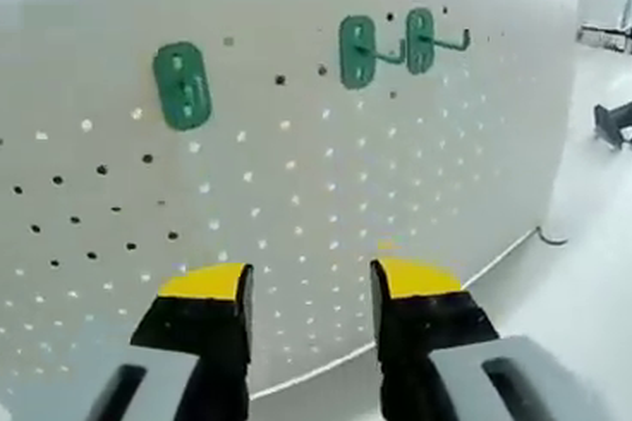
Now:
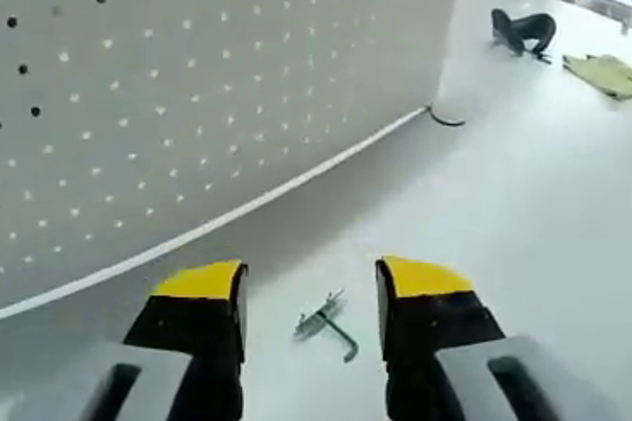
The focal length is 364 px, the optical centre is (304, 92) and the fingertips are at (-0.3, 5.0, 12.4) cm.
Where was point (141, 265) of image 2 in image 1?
[275, 389]
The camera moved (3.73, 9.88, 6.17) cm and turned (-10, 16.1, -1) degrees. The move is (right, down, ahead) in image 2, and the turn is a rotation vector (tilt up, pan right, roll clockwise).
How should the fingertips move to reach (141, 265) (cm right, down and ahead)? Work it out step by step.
In image 1: (275, 389)
Lens distortion: too large to triangulate
Depth ≈ 24.5 cm
Right of the camera ≈ -13.0 cm
Down from the camera ≈ 13.7 cm
From the fingertips = (right, down, depth) - fingertips = (-13.0, 13.7, 24.5) - (-0.3, 5.0, 12.4) = (-12.7, 8.7, 12.1) cm
Would closing now pinch that exact spot? no
